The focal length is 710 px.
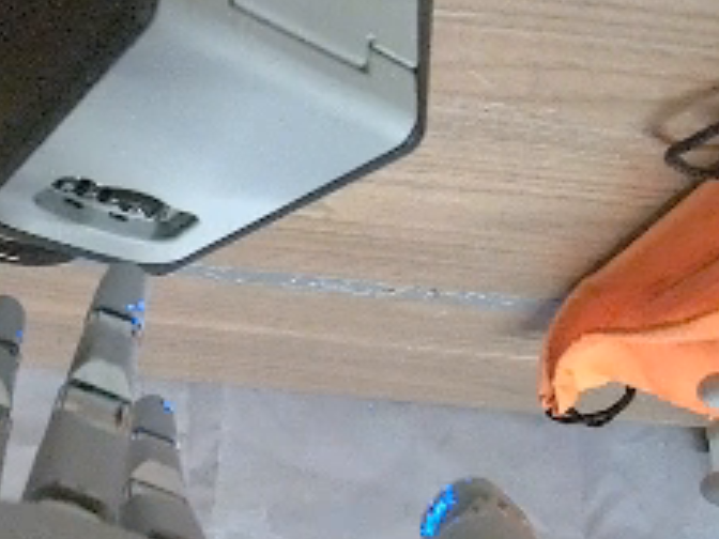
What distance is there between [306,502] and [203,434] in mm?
101

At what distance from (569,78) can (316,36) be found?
0.111m

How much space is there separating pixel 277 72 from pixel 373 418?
54.4 centimetres

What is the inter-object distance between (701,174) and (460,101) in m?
0.086

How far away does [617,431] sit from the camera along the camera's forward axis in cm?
80.7

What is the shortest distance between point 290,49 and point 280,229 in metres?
0.178

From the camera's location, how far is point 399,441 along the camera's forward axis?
675mm

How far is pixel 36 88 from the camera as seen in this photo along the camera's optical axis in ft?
0.501

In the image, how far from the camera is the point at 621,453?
2.628ft

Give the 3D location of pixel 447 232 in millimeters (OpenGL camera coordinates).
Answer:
(34, 14, -345)

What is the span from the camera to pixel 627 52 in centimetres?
23.7

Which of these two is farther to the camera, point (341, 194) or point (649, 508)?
point (649, 508)

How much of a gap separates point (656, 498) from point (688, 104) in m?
0.617

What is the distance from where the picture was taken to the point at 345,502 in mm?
626

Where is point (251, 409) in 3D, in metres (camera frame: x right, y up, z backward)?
(-0.091, -0.111, -0.617)

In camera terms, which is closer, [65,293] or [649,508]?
[65,293]

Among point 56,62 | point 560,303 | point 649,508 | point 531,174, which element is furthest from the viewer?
point 649,508

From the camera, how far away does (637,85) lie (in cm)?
25.3

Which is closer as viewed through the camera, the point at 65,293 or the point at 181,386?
the point at 65,293

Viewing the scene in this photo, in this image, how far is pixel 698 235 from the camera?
13.59 inches

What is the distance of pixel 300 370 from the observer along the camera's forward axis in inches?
22.58

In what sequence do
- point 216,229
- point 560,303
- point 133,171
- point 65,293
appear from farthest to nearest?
point 560,303, point 65,293, point 216,229, point 133,171

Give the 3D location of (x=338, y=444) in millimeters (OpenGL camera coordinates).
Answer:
(-20, -141, -643)
